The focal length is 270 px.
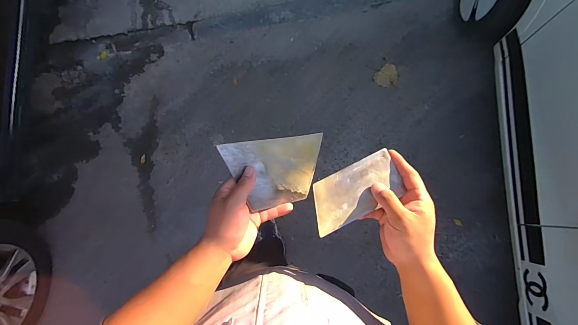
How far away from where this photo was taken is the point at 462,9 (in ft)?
4.971

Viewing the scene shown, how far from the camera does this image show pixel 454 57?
156.1 cm

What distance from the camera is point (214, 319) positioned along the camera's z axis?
0.342 metres

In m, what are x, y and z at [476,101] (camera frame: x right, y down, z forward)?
(1.011, -0.327, 1.464)

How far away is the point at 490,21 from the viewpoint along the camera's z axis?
1331mm

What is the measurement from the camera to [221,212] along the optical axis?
0.366 metres

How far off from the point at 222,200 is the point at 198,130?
1.188 m

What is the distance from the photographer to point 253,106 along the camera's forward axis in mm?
1512

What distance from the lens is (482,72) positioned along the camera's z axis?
143.8 centimetres

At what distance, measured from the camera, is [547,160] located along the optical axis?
104.0 cm

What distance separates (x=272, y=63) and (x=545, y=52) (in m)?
1.202

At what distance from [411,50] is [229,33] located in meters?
1.057

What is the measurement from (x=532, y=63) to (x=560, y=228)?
2.151 ft

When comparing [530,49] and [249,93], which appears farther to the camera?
[249,93]

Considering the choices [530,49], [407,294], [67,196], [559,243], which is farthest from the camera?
[67,196]

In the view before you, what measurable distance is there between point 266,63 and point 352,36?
0.521 metres

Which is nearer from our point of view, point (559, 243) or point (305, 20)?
point (559, 243)

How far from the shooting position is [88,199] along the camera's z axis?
143.1cm

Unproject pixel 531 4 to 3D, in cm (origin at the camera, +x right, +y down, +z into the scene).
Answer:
(99.1, -64.7, 111.1)

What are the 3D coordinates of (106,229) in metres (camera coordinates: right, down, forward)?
(-0.947, 0.349, 1.409)

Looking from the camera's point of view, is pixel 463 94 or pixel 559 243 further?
pixel 463 94

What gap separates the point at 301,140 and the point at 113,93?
1.475m

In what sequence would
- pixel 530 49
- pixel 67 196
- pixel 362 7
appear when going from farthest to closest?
1. pixel 362 7
2. pixel 67 196
3. pixel 530 49
